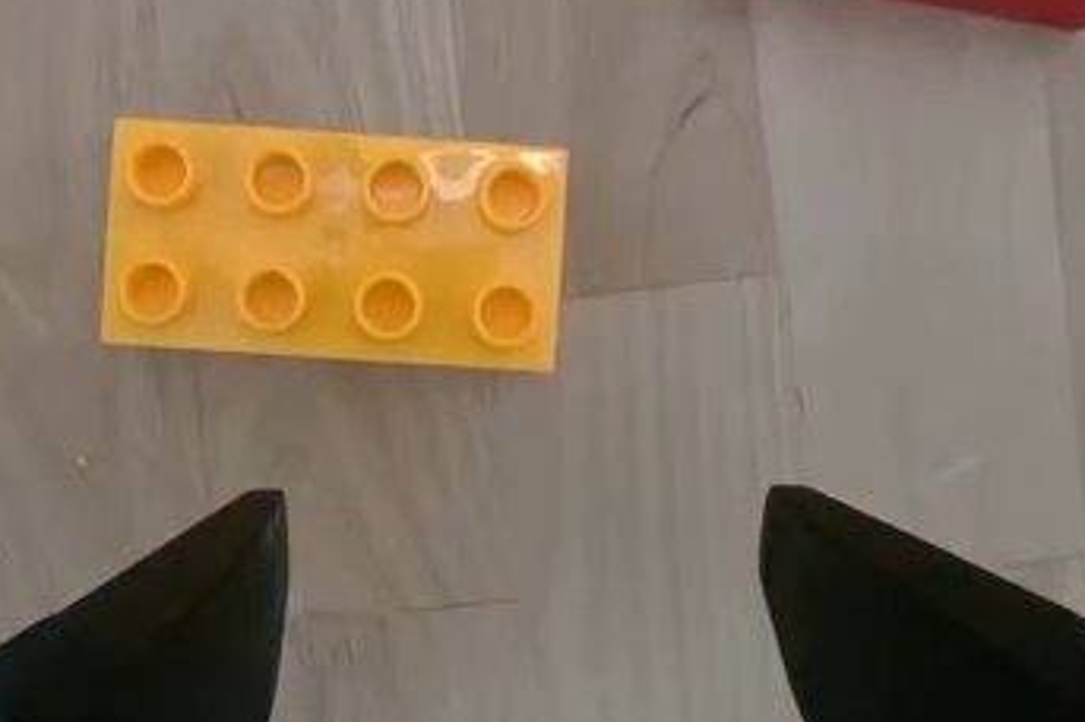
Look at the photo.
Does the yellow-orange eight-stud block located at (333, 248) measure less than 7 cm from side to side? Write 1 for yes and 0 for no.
1
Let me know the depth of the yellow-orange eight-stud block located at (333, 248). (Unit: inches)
5.5 in
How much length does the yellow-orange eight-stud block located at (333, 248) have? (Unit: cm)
6.1 cm
